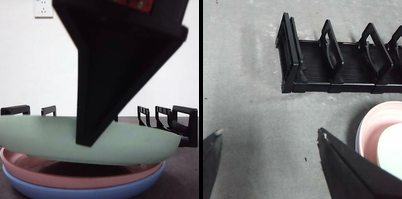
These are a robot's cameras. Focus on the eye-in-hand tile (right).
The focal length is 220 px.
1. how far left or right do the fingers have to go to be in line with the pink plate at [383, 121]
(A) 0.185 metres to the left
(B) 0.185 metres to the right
B
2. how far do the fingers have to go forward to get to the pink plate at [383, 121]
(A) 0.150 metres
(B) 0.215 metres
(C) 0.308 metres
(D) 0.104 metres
B
